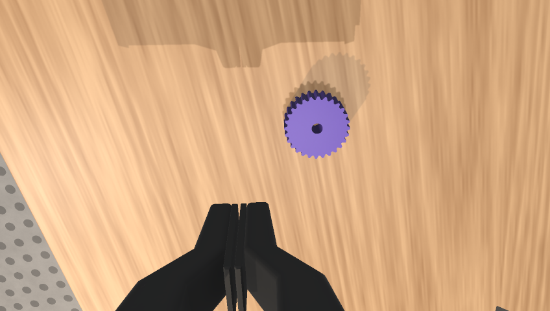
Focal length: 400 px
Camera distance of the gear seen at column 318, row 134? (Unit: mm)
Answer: Somewhere near 205 millimeters.
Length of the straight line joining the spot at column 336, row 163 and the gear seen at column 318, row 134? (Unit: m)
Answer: Somewhere around 0.029 meters.
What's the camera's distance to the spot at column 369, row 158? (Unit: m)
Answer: That's 0.225 meters.
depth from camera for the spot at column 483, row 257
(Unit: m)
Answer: Roughly 0.252 meters from the viewpoint.
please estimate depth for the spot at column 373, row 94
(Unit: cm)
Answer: Roughly 21.0 centimeters from the viewpoint.
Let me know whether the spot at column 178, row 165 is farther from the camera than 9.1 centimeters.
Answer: yep
